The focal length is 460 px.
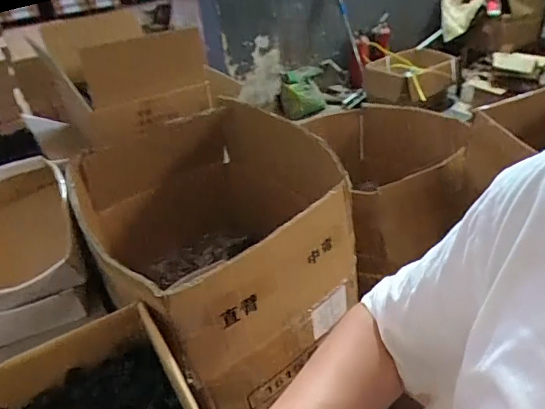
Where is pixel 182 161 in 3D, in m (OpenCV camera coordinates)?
(-0.207, -0.099, 1.076)

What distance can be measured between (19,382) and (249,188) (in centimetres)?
75.6

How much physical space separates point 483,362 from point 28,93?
2776 mm

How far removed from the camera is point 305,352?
70.5cm

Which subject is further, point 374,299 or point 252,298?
point 252,298

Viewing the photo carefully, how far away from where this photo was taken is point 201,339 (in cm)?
57.1

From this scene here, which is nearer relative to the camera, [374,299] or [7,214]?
[374,299]

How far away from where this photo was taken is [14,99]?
2.071 m

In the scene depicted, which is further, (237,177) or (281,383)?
(237,177)

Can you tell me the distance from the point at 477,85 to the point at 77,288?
252.7 centimetres

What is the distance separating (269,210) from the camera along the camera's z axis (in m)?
1.294

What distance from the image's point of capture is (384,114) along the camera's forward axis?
1.330m

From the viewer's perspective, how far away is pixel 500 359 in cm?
20.5

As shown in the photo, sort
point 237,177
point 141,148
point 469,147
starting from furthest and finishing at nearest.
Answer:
point 237,177, point 141,148, point 469,147

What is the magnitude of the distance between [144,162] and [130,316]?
58.8cm

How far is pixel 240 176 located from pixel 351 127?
37.5 cm

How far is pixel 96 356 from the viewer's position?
1.798ft

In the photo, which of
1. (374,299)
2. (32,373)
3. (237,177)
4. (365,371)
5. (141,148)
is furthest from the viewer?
(237,177)

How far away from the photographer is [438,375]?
336 mm

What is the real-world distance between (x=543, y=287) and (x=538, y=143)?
2.952 feet

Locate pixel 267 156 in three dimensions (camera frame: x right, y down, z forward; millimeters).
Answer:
(-11, -110, 1061)

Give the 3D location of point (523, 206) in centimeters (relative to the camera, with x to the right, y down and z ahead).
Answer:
(12.6, 0.1, 22.8)

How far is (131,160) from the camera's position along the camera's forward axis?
1073 mm
